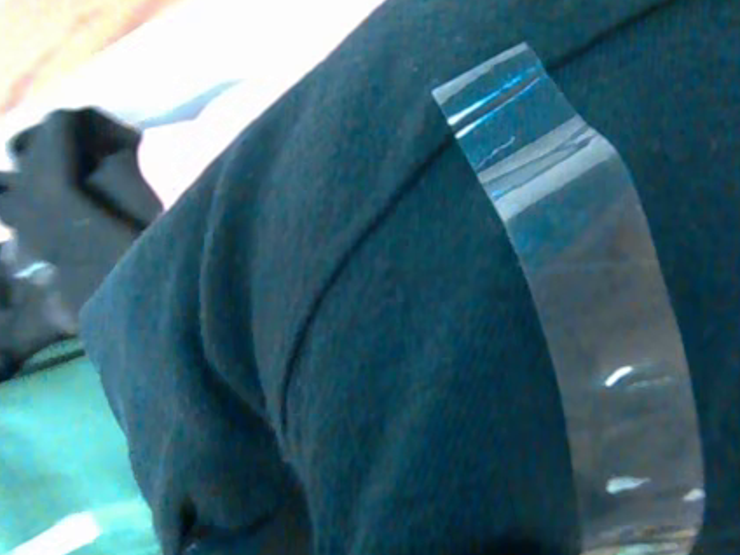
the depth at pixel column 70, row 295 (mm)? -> The camera sees pixel column 70, row 295 at a depth of 263 millimeters.
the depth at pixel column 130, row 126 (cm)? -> From where the picture was taken, pixel column 130, row 126 is about 26.0 centimeters away.
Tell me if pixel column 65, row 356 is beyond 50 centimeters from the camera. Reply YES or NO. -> NO.
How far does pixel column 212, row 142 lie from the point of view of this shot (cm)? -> Pixel column 212, row 142 is at a depth of 24.7 centimeters.
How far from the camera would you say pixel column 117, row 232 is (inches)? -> Pixel column 117, row 232 appears at a camera distance of 9.5 inches.
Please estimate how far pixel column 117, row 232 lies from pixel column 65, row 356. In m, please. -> Measured point to point, pixel column 117, row 232 and pixel column 65, row 356 are 0.067 meters apart.
